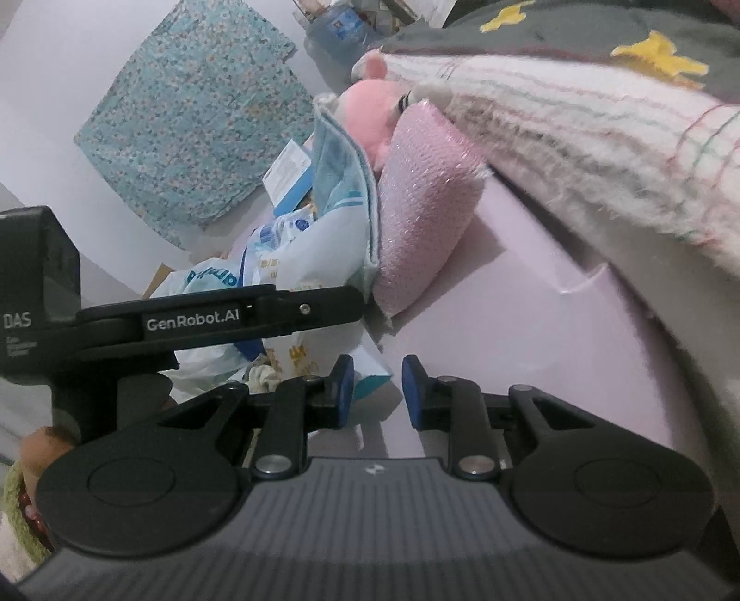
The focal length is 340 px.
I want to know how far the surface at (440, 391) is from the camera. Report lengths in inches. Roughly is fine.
About 4 in.
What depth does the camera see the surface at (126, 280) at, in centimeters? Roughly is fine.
I'd say 163 cm.
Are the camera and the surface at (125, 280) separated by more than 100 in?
No
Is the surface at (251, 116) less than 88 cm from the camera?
No
